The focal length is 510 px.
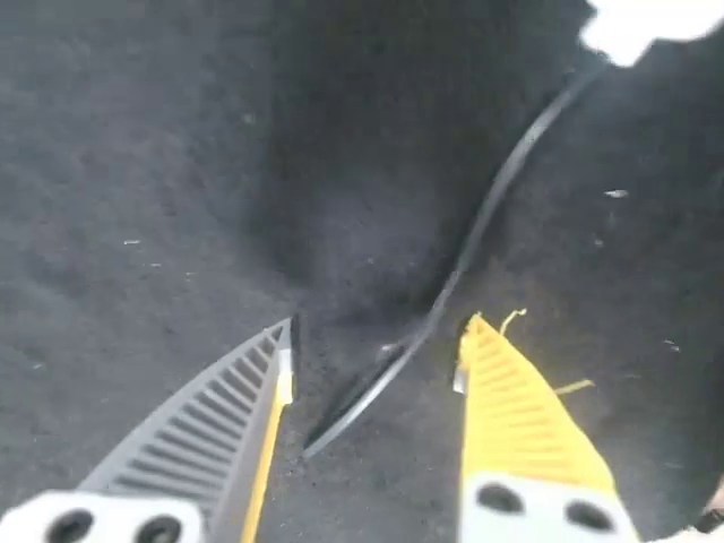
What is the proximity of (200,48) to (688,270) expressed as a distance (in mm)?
136

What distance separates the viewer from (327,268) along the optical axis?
0.140 meters

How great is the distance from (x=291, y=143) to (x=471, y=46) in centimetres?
4.7

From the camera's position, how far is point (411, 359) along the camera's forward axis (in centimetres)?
15.1

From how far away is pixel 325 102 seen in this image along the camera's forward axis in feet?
0.400

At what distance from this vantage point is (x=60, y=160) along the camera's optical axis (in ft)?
0.423

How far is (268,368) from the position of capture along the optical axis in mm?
108

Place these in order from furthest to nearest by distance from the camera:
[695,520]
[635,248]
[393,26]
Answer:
[695,520]
[635,248]
[393,26]

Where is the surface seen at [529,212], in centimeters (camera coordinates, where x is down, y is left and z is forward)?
(-1.3, -4.6, 13.2)

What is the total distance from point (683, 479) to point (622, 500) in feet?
0.066

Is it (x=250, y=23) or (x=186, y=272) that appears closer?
(x=250, y=23)

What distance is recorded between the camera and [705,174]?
0.419ft

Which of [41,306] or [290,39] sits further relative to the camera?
[41,306]

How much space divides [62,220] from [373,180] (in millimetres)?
82

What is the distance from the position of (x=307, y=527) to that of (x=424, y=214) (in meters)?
0.119

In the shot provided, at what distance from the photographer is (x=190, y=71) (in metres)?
0.120

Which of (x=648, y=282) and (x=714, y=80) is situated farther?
(x=648, y=282)

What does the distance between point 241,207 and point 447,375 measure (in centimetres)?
7.7

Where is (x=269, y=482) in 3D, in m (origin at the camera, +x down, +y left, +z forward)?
(0.073, 0.026, 0.172)

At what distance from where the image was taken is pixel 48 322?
0.149 meters

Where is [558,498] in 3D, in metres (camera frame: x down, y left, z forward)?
(0.033, -0.030, 0.074)

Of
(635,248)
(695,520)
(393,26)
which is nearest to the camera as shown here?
(393,26)

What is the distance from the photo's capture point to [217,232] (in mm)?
136
